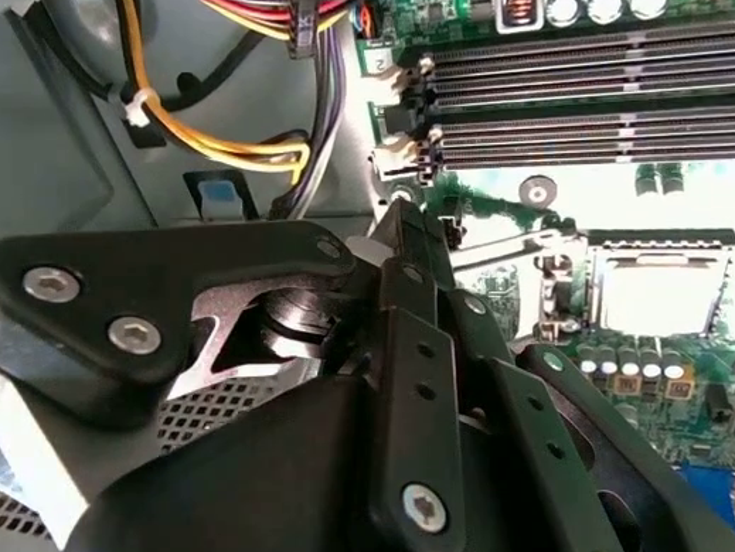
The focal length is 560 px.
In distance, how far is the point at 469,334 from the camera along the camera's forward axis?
118mm

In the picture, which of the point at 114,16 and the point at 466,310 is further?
the point at 114,16

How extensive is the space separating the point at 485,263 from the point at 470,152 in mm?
39

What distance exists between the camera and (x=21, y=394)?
0.07 metres

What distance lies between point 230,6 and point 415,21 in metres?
0.05

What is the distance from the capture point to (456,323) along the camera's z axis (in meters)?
0.12

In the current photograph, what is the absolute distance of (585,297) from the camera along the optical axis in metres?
0.20

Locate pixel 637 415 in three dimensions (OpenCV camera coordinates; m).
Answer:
(0.113, 0.058, 0.230)

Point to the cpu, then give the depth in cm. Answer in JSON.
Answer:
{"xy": [657, 292], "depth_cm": 18.1}

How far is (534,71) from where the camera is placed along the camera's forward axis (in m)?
0.15

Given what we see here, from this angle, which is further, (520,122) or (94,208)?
(94,208)

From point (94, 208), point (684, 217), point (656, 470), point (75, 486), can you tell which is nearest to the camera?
point (75, 486)

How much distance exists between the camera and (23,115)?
0.18 m

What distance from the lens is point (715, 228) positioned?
17.0 centimetres

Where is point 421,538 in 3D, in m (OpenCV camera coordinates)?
(0.006, 0.029, 0.060)

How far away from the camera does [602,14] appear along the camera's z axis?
0.13 meters

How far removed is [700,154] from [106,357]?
0.504 ft

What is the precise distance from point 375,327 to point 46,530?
0.10 metres
